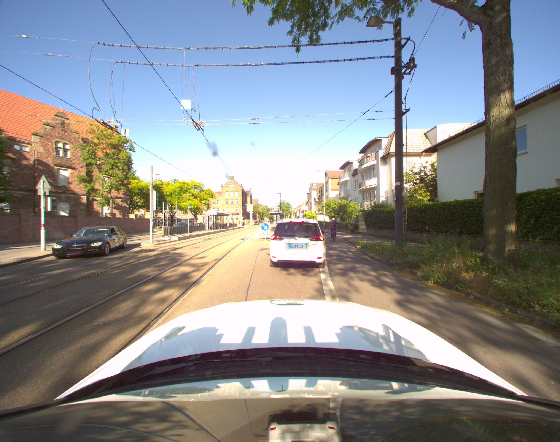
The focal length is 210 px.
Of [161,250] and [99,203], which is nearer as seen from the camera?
[161,250]

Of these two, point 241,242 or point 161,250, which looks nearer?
point 161,250

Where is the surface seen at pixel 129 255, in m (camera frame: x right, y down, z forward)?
(-7.73, 1.76, 10.49)

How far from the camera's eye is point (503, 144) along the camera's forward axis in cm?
447

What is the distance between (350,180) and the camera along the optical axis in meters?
34.8

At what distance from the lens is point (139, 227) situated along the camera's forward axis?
31.1 m

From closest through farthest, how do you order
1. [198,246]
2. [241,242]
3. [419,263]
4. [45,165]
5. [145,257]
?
1. [419,263]
2. [145,257]
3. [198,246]
4. [241,242]
5. [45,165]

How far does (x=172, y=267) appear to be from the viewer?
7184 mm

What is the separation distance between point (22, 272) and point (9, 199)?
1591 cm

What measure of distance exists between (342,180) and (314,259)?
107ft

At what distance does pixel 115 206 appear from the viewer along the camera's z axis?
121 ft

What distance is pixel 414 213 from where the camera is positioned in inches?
480

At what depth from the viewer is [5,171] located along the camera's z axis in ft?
51.2

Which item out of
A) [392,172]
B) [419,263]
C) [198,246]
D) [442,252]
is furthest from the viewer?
[392,172]

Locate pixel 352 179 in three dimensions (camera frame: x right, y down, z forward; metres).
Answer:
(11.15, -6.51, 34.30)

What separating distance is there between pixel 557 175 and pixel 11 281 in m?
21.1

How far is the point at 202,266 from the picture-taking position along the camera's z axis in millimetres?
7256

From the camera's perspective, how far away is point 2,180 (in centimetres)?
1570

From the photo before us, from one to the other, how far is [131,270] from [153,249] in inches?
259

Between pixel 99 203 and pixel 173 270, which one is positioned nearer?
pixel 173 270

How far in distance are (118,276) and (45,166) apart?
37417mm

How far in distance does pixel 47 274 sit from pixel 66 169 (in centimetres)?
3570

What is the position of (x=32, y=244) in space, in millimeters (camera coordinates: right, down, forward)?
(-17603, 1711, 14659)
